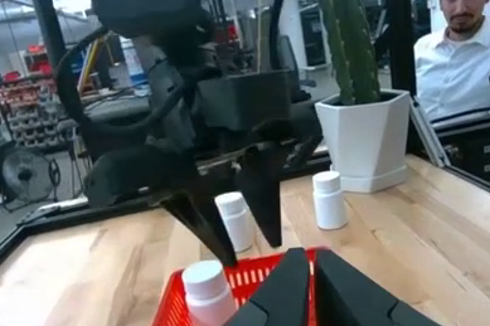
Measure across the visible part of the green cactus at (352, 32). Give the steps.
Physical size ≈ 6.0 cm
Opposite edges: (328, 37), (369, 29)
Size in the image = sqrt((369 - 328)^2 + (37 - 29)^2) = 42 px
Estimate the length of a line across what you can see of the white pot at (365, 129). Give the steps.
Physical size ≈ 13.2 cm
Opposite edges: (363, 104), (373, 192)
Size in the image = sqrt((373 - 363)^2 + (192 - 104)^2) = 89 px
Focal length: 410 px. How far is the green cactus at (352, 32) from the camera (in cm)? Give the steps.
Depth = focal length * physical size / size in the image = 410 * 6.0 / 42 = 58.6 cm
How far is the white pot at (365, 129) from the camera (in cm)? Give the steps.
Depth = focal length * physical size / size in the image = 410 * 13.2 / 89 = 60.8 cm
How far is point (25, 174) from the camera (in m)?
3.33
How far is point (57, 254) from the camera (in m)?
0.61
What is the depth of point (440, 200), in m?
0.55
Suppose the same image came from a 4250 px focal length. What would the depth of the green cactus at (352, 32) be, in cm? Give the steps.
Depth = focal length * physical size / size in the image = 4250 * 6.0 / 42 = 607.1 cm
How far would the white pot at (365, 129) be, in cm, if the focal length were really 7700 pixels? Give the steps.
Depth = focal length * physical size / size in the image = 7700 * 13.2 / 89 = 1142.0 cm
